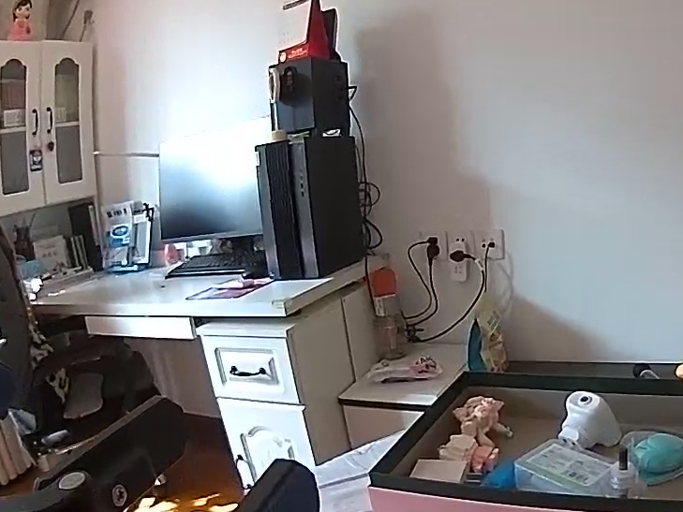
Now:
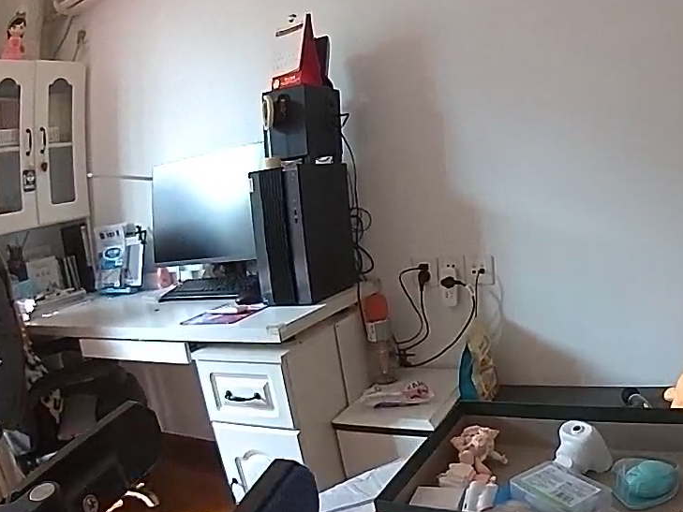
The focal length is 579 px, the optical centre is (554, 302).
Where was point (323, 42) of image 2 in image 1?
[331, 15]
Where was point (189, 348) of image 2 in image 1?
[195, 323]
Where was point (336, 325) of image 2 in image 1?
[343, 299]
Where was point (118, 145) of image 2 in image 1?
[125, 123]
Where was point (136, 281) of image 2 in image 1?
[143, 258]
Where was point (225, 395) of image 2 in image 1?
[230, 370]
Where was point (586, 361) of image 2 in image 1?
[597, 337]
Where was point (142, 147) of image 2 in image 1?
[149, 124]
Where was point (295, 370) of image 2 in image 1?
[301, 344]
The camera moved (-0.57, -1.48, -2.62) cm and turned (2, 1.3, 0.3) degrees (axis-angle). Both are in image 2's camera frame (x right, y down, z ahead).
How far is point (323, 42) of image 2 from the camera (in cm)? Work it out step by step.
In image 1: (331, 15)
Lens distortion: too large to triangulate
Depth by eye ≈ 146.1 cm
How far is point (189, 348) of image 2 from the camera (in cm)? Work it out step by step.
In image 1: (195, 323)
Lens distortion: too large to triangulate
Depth by eye ≈ 127.2 cm
